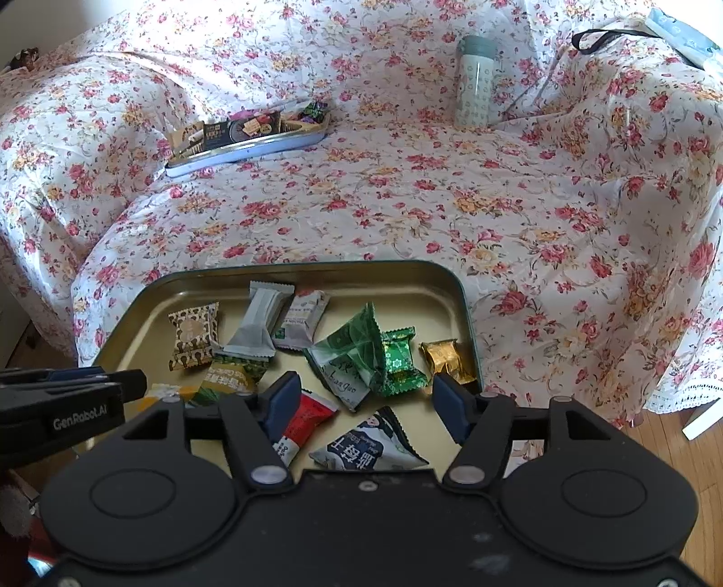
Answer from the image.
extra depth of pixel column 131, row 176 over pixel column 273, row 287:
0.203 metres
extra depth of pixel column 460, row 118 over pixel column 566, row 89:
0.129 metres
extra depth of pixel column 593, row 192 over pixel column 359, row 403:
0.096 metres
depth of pixel column 253, row 114:
0.557 metres
Euclidean distance pixel column 359, row 403 to pixel column 253, row 114:
0.586 metres
